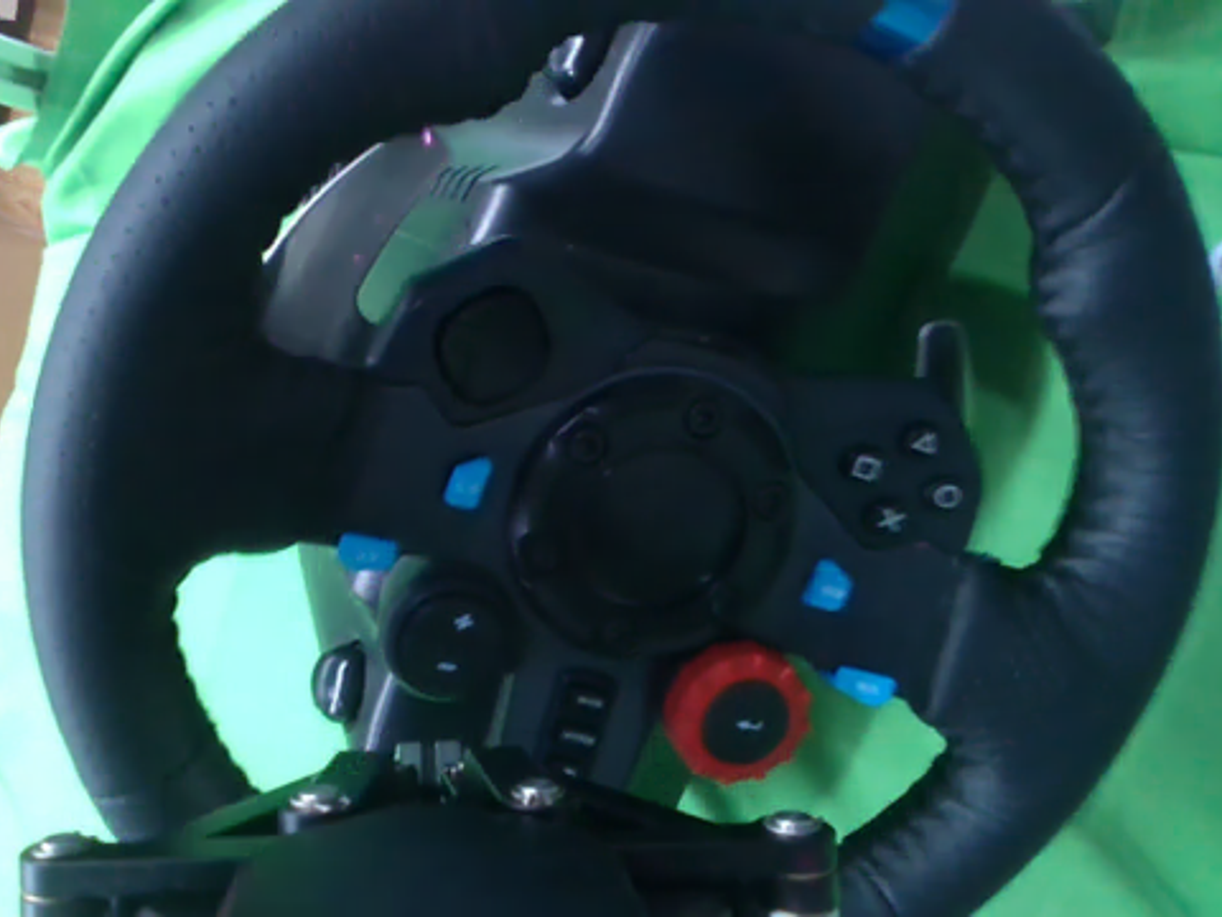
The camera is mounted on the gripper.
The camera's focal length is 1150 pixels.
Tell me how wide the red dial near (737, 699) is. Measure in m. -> 0.034 metres
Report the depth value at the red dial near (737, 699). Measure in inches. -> 10.9 inches
